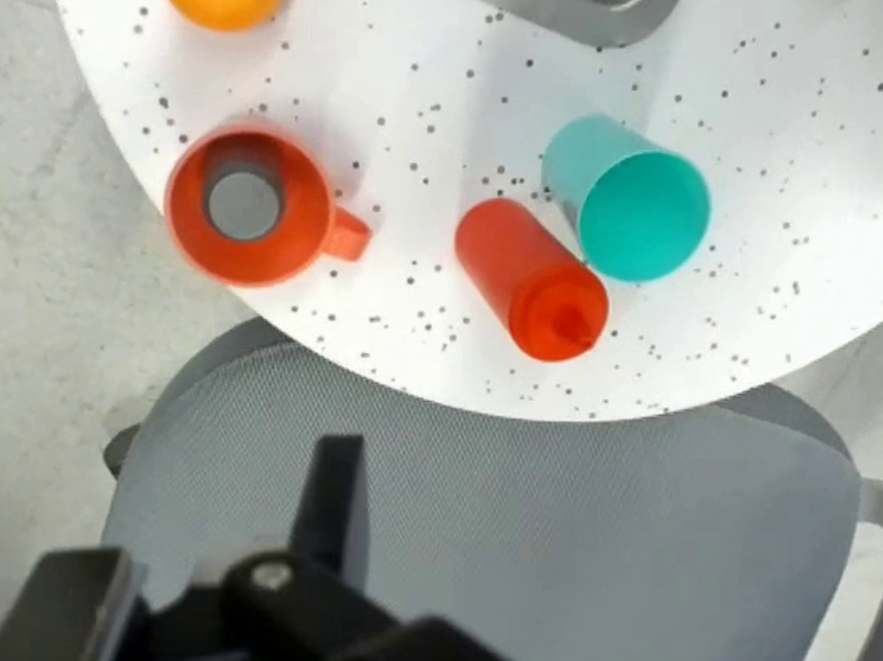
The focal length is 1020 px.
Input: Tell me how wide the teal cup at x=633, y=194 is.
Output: I'd estimate 4.5 centimetres.
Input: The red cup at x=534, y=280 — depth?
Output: Roughly 33.1 centimetres.
